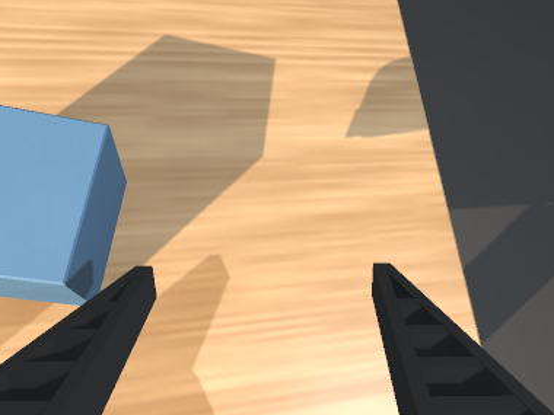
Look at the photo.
Operator: Can you tell if the surface at 254,146 is more than 0.09 meters away from the camera? Reply YES or NO.
Robot: YES.
Operator: Say whether the cube located at 21,201 sits closer to the lens than the surface at 553,273 does. Reply YES or NO.
Robot: YES.
Operator: If you measured from the camera, would the surface at 420,136 or the surface at 344,347 be closer? Tell me briefly.
Robot: Pretty sure it's the surface at 344,347.
Operator: Is the surface at 130,181 less than 0.091 meters from the camera? Reply YES or NO.
Robot: NO.
Operator: How far away from the viewer does the surface at 483,334 sit? Tell me briefly.
Robot: Somewhere near 1.05 meters.
Operator: What is the distance between the camera and the surface at 222,88? Tell me briefly.
Robot: 0.21 meters, roughly.
Operator: Not the pixel distance, the real one: how far is the surface at 254,146 from the surface at 344,347? Tell me briefly.
Robot: roughly 0.09 meters
Operator: Please determine how far apart the surface at 553,273 and the cube located at 21,201 are. Tell me briefly.
Robot: Roughly 1.27 meters in a straight line.
